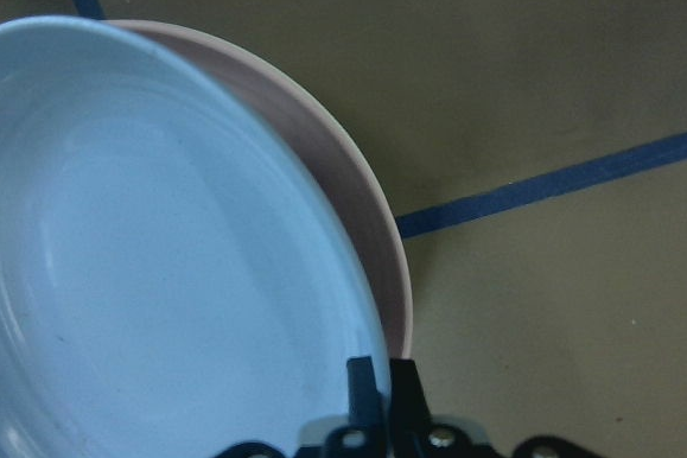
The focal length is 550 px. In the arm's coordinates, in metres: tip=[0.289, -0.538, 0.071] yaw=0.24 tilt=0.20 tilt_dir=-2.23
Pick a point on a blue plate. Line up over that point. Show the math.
Blue plate: pixel (167, 307)
Spot straight below the gripper: (396, 304)
Gap right in the image ~ -0.089 m
Gap up in the image ~ 0.002 m
Image right, in the arm's axes = (cos(yaw), sin(yaw)) = (cos(0.24), sin(0.24)) = (0.971, 0.238)
Image up, in the arm's axes = (-sin(yaw), cos(yaw)) = (-0.238, 0.971)
Move = gap right * image right + gap up * image up = -0.089 * (0.971, 0.238) + 0.002 * (-0.238, 0.971) = (-0.087, -0.019) m
Goal = tip + move = (0.289, -0.538) + (-0.087, -0.019) = (0.202, -0.557) m
Distance to move = sqrt((-0.087)**2 + (-0.019)**2) = 0.089 m
Lined up before the move (within 0.02 m)? 0.089 >= 0.02, so no
